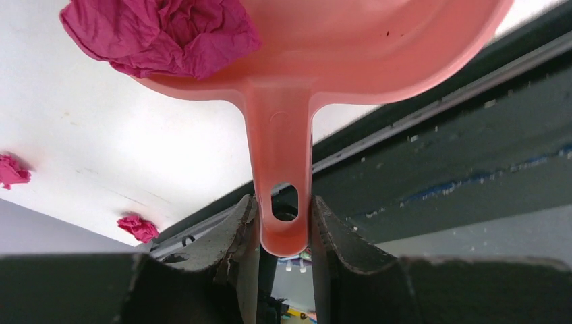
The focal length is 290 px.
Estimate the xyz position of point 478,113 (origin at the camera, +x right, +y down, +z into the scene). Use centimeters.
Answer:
(10.4, -3.1, 16.6)

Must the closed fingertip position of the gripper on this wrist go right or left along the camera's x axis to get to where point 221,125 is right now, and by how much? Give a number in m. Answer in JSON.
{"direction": "left", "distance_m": 0.050}

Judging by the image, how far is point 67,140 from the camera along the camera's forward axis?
251mm

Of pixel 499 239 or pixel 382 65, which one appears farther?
pixel 499 239

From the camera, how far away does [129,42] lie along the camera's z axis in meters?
0.090

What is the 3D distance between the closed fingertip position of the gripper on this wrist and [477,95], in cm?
11.9

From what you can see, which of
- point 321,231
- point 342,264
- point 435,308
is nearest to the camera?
point 435,308

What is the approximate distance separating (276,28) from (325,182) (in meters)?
0.153

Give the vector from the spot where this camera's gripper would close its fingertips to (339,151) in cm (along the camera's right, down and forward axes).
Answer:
(3.5, -3.0, 7.1)

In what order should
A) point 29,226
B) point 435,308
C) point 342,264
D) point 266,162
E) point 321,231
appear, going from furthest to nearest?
point 29,226, point 266,162, point 321,231, point 342,264, point 435,308

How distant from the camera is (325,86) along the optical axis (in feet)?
0.347

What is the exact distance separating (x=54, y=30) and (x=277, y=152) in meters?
0.150

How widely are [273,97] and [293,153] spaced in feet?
0.080

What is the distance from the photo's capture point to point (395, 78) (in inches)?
4.02

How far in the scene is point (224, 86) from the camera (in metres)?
0.106

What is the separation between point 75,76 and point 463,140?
0.252 meters

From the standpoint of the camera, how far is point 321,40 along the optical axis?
0.114m

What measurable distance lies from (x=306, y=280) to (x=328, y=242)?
0.425m

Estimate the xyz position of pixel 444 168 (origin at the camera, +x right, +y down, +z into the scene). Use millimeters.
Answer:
(105, 1, 207)

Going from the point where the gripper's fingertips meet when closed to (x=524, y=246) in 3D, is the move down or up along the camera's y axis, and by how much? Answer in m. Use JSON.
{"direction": "down", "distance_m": 0.057}

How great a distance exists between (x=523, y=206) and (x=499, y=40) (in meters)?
0.154

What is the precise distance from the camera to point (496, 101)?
15.9 centimetres

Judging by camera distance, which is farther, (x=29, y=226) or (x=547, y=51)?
(x=29, y=226)

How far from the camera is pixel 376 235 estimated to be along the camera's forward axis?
0.308 meters

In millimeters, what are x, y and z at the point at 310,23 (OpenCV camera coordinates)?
(6, -55, 112)

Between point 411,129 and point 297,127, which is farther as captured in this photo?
point 411,129

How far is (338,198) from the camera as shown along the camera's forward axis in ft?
0.865
